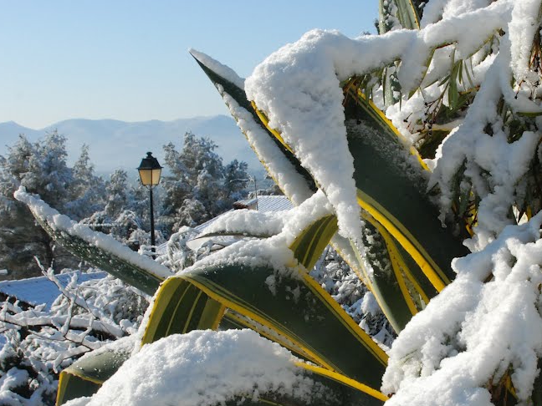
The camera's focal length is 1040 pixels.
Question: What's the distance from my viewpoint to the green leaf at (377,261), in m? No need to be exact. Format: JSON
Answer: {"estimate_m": 2.3}

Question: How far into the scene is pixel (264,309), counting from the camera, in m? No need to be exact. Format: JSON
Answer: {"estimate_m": 2.2}

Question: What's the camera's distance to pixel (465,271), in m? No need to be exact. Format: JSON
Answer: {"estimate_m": 2.0}

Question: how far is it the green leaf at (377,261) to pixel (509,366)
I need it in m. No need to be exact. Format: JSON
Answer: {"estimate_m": 0.6}

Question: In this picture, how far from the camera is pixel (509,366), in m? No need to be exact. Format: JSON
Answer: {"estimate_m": 1.8}

